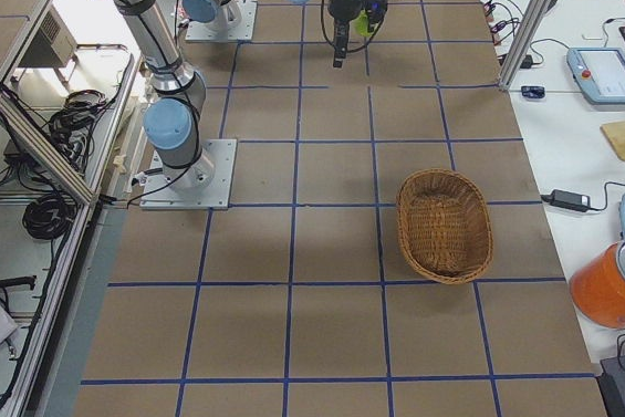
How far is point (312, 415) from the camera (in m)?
0.910
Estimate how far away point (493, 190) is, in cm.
120.2
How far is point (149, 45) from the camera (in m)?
0.960
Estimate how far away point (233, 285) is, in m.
1.065
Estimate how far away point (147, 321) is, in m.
1.017
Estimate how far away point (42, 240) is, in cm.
186.5
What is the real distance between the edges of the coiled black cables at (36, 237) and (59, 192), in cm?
22.4
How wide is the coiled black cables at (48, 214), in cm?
23.3
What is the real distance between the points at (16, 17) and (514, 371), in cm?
209.3
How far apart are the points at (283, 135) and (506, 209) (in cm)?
71.3
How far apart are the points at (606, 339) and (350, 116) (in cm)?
97.2
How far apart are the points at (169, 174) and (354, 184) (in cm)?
53.2
